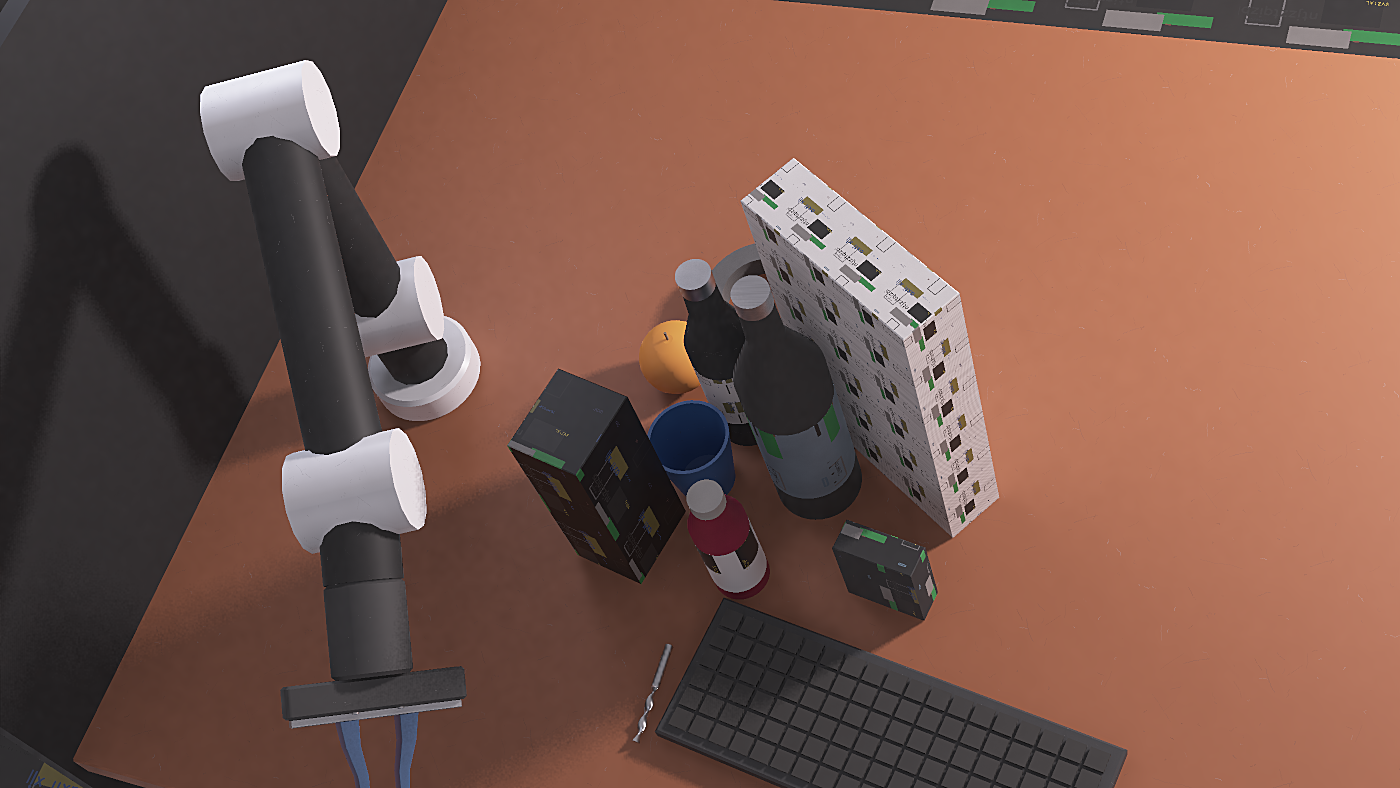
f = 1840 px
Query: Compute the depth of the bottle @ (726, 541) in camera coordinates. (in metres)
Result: 1.5
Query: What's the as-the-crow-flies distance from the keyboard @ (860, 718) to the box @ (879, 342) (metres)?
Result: 0.3
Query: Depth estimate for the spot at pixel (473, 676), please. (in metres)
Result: 1.6
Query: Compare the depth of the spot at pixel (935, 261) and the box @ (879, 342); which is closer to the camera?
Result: box @ (879, 342)
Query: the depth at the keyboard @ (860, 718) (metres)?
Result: 1.5
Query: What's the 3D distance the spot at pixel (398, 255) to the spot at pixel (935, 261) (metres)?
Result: 0.5
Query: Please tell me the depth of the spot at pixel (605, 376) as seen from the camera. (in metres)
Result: 1.7
